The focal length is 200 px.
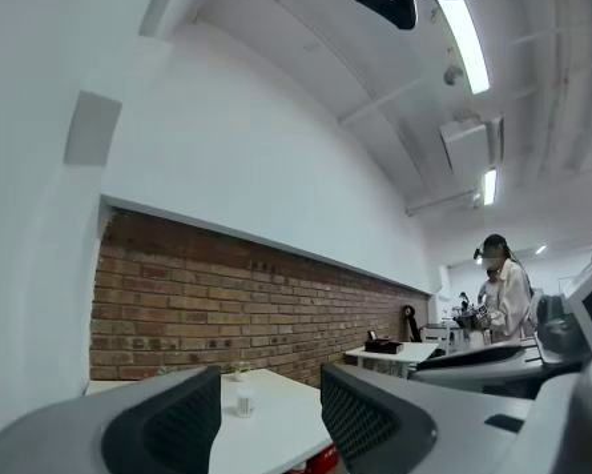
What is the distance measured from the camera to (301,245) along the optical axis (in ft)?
3.820

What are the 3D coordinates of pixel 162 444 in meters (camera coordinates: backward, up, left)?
(-0.034, -0.064, 0.040)

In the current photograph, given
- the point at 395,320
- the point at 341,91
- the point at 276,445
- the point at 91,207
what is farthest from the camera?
the point at 395,320

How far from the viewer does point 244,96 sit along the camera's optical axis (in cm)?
119.1

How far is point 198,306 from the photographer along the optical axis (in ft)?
2.552

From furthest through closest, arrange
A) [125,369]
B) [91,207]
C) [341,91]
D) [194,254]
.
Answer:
[341,91], [194,254], [125,369], [91,207]

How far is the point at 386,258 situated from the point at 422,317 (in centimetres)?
261.1

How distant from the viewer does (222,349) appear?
79.0cm

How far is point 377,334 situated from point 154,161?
2.335 metres

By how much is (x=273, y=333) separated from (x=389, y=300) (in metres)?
1.907

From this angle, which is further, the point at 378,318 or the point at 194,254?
the point at 378,318

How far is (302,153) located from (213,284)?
1.121 metres

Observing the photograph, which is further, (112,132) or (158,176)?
(158,176)

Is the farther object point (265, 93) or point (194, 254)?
point (265, 93)

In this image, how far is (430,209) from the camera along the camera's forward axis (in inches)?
145.39

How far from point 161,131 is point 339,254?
129.5cm

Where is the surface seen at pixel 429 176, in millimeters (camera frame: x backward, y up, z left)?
(-3217, 1094, -2300)

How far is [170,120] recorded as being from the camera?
0.767 m

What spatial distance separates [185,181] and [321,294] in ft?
3.710

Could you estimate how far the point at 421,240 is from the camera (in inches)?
165.54

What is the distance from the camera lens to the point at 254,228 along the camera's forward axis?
3.121 ft

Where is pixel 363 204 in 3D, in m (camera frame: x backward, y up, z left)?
(-2.066, 0.344, -0.699)

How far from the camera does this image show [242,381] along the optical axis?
0.683m
